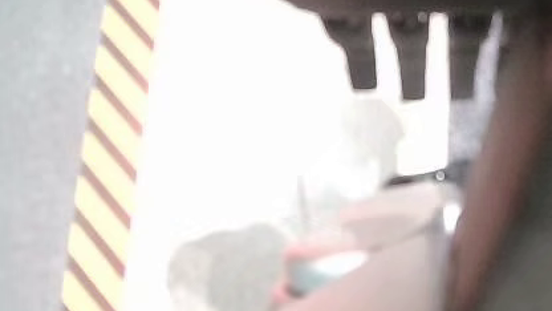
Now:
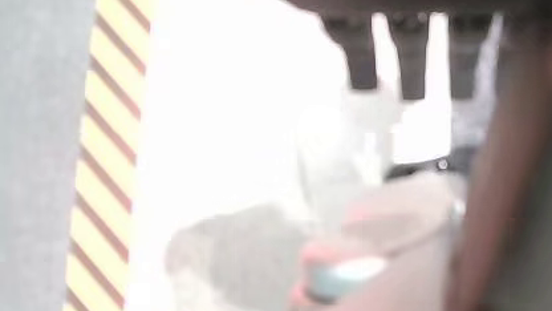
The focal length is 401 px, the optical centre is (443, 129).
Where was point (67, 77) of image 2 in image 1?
[70, 95]
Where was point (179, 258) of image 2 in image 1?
[176, 274]
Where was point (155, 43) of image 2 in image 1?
[159, 58]
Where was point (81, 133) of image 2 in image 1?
[83, 150]
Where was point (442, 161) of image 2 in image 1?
[439, 173]
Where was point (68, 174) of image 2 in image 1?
[68, 190]
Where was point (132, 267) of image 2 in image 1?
[127, 284]
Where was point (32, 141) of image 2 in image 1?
[34, 158]
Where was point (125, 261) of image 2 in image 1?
[121, 278]
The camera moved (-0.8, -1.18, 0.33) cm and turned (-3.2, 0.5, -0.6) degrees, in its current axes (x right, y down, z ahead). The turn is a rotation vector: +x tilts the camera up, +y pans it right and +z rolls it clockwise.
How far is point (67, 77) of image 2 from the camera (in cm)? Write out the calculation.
In image 1: (70, 95)
Lens distortion: small
Without the rotation = (70, 95) rotated by (3.2, -0.5, 0.6) degrees = (61, 68)
Shift in y = 68 - 77 = -9 px, too small to triangulate
Depth by eye ~ 51.6 cm
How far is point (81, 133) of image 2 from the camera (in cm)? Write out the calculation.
In image 1: (83, 150)
Lens distortion: small
Without the rotation = (83, 150) rotated by (3.2, -0.5, 0.6) degrees = (77, 124)
Shift in y = 124 - 133 = -9 px, too small to triangulate
Depth by eye ~ 51.2 cm
